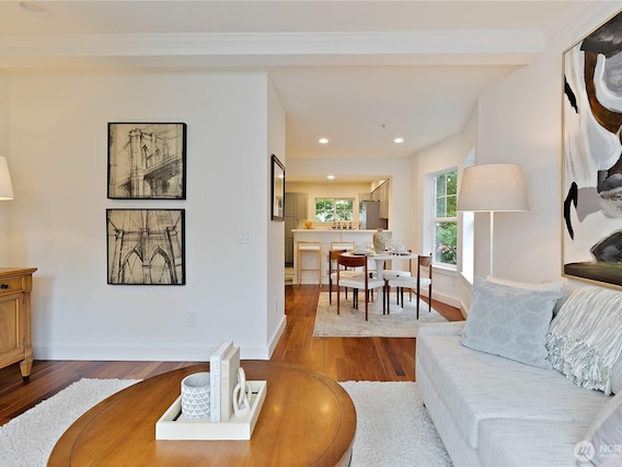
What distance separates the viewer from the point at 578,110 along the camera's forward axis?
1.93m

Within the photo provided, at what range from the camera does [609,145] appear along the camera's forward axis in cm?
170

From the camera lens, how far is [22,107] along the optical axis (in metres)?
2.94

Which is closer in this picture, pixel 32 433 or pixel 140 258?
pixel 32 433

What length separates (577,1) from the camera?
1.95m

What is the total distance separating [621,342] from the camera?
1286mm

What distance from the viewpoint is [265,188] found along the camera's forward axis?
9.39 ft

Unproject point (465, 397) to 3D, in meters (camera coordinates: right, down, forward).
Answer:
(0.64, 0.68, 1.34)

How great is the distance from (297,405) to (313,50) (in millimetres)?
2294

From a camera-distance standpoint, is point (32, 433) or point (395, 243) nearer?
point (32, 433)

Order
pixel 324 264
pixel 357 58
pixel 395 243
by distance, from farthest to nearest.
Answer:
pixel 324 264 > pixel 395 243 > pixel 357 58

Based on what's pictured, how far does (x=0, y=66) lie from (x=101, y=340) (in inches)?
92.2

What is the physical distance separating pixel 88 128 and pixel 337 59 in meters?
2.19

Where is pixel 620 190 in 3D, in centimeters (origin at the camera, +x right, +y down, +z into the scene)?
(157, -22, 161)

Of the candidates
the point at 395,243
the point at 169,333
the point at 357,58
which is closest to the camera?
the point at 357,58

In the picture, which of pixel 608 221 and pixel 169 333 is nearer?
pixel 608 221

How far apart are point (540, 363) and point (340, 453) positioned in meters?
1.19

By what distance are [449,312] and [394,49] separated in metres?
3.33

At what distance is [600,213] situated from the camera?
1739 mm

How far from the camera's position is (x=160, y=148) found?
288cm

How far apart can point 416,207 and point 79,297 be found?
4.89 meters

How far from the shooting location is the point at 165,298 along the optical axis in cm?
292

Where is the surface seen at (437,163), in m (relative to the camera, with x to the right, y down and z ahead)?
(1.97, -1.08, 5.05)
